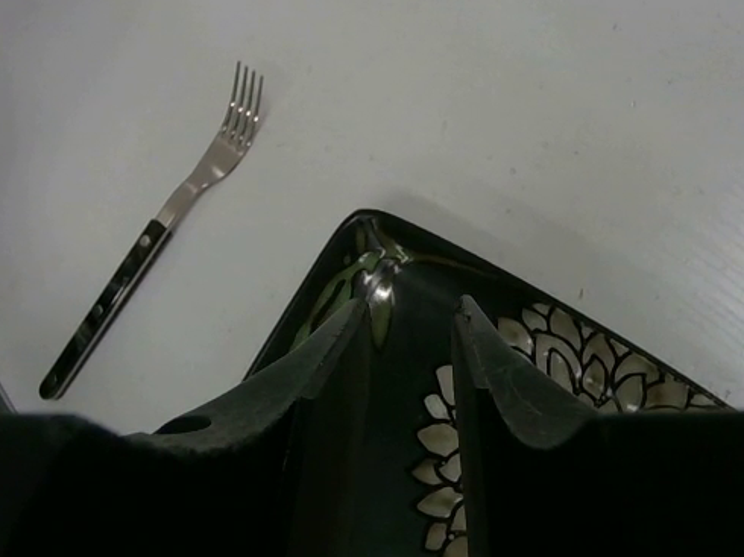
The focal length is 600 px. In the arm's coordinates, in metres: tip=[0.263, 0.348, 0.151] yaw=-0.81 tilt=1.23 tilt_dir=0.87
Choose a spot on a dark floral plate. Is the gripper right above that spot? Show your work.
Dark floral plate: at (409, 544)
Going straight down, the gripper lands at: (505, 367)
Gap right in the picture ~ -0.044 m
Gap up in the picture ~ -0.070 m
Picture right, in the arm's axes = (cos(yaw), sin(yaw)) = (cos(-0.81), sin(-0.81)) = (0.689, -0.724)
Picture up, in the arm's axes = (-sin(yaw), cos(yaw)) = (0.724, 0.689)
Move = gap right * picture right + gap up * picture up = -0.044 * (0.689, -0.724) + (-0.070) * (0.724, 0.689) = (-0.081, -0.016) m
Target = tip + move = (0.263, 0.348) + (-0.081, -0.016) = (0.182, 0.332) m
Length of the move = sqrt((-0.081)**2 + (-0.016)**2) = 0.083 m
Lined up (within 0.02 m)? 0.083 >= 0.02, so no
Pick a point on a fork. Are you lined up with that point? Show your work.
Fork: at (231, 144)
Going straight down, the gripper lands at: (505, 367)
Gap right in the picture ~ -0.147 m
Gap up in the picture ~ 0.129 m
Picture right, in the arm's axes = (cos(yaw), sin(yaw)) = (cos(-0.81), sin(-0.81)) = (0.689, -0.724)
Picture up, in the arm's axes = (-sin(yaw), cos(yaw)) = (0.724, 0.689)
Move = gap right * picture right + gap up * picture up = -0.147 * (0.689, -0.724) + 0.129 * (0.724, 0.689) = (-0.008, 0.195) m
Target = tip + move = (0.263, 0.348) + (-0.008, 0.195) = (0.255, 0.543) m
Length of the move = sqrt((-0.008)**2 + 0.195**2) = 0.195 m
Lined up (within 0.02 m)? 0.195 >= 0.02, so no
